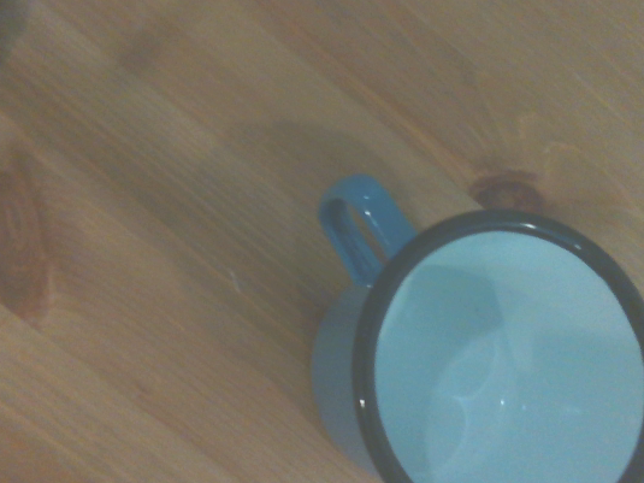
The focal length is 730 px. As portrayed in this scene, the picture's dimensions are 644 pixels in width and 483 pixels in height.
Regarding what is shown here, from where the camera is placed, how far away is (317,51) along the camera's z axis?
280 mm

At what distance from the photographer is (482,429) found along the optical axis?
0.869 ft

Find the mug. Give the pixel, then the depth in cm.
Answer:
(507,373), 26.7 cm

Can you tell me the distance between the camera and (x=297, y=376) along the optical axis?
257mm

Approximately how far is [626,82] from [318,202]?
0.480 feet

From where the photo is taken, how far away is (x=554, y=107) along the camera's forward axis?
0.30 meters

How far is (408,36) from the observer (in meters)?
0.29

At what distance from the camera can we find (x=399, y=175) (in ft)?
0.92

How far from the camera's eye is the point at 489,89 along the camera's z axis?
29.5 centimetres

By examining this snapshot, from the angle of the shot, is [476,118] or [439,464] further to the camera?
[476,118]

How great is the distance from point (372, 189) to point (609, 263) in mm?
70

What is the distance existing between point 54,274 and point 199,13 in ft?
0.36

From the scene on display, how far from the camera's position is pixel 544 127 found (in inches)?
11.75

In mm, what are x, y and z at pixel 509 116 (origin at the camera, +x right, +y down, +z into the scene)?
(76, -51, 296)

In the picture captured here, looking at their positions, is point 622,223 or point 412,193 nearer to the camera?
point 412,193

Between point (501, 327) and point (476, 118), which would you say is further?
point (476, 118)

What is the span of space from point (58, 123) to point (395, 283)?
13.8 centimetres

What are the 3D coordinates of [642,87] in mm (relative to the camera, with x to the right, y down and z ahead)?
(136, -65, 313)
